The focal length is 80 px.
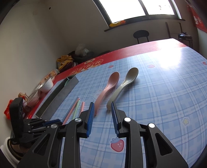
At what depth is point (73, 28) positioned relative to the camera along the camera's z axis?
106.7cm

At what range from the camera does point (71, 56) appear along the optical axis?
109.3 centimetres

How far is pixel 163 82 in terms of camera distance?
0.160 metres

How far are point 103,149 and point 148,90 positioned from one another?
0.163m

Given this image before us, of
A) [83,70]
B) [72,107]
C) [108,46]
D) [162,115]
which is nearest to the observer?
[162,115]

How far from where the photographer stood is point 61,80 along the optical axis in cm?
57.4

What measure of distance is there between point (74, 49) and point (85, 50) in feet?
1.310

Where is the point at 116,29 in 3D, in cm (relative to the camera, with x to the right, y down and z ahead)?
(22.2, -85.5, 97.0)

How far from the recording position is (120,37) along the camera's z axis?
1.040 m

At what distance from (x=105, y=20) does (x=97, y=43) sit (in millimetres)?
423

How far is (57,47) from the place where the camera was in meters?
1.089

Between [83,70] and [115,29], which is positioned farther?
[115,29]

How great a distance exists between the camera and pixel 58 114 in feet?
0.829

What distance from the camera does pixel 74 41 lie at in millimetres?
1228

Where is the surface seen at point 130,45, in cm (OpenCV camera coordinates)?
(43.7, -63.4, 108.2)

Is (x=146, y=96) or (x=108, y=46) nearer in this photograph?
(x=146, y=96)

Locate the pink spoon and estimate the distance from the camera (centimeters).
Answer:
(109, 88), 22.3 centimeters

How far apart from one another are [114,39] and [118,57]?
0.886 m
